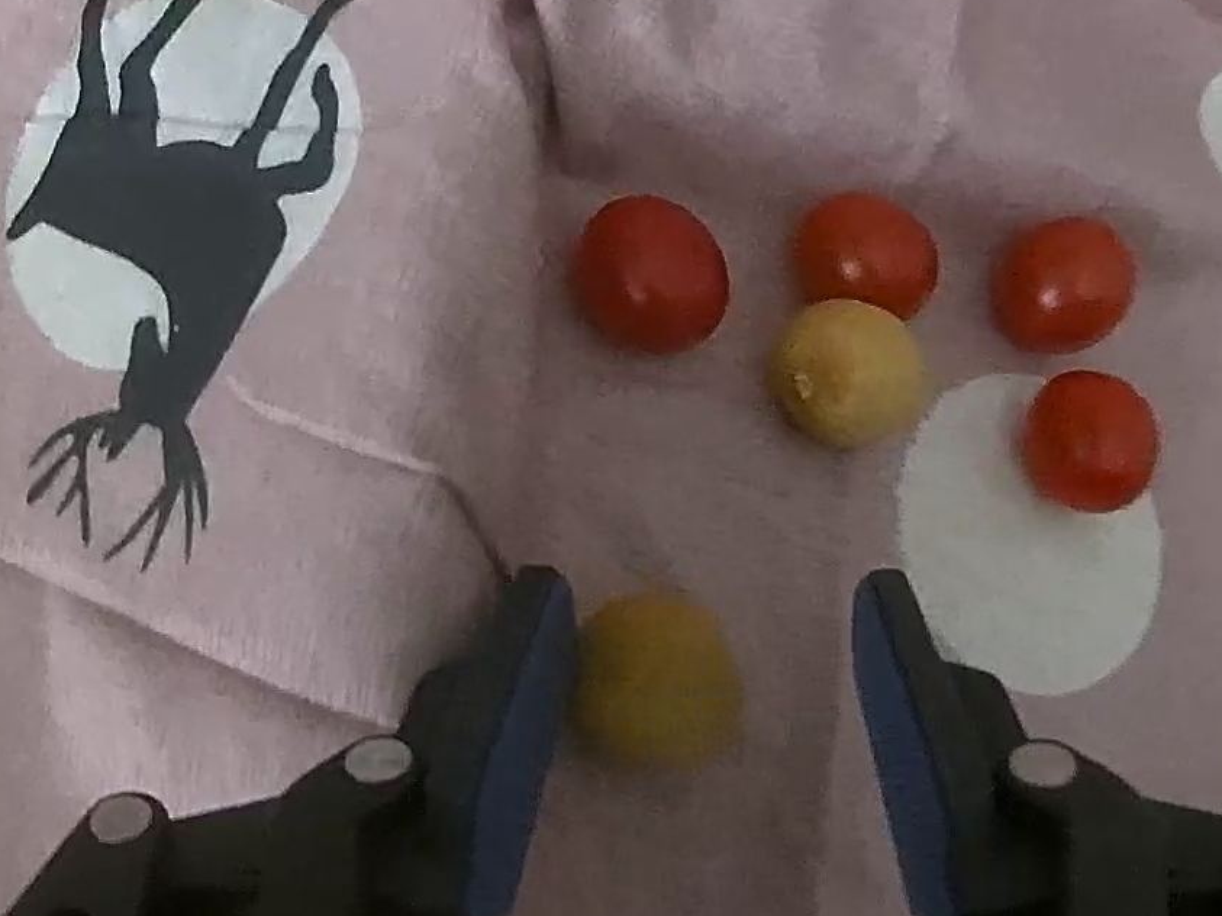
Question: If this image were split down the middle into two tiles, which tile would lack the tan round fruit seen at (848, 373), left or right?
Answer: Left

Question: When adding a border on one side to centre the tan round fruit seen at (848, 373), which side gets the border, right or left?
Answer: Right

